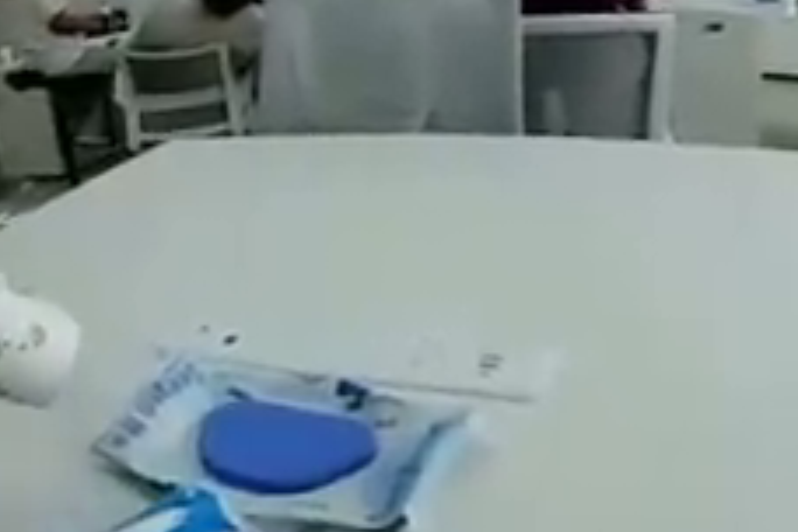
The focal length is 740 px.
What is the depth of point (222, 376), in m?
0.51
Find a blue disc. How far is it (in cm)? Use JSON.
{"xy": [260, 446], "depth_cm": 42.7}
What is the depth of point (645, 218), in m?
0.72
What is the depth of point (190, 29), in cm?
278.4
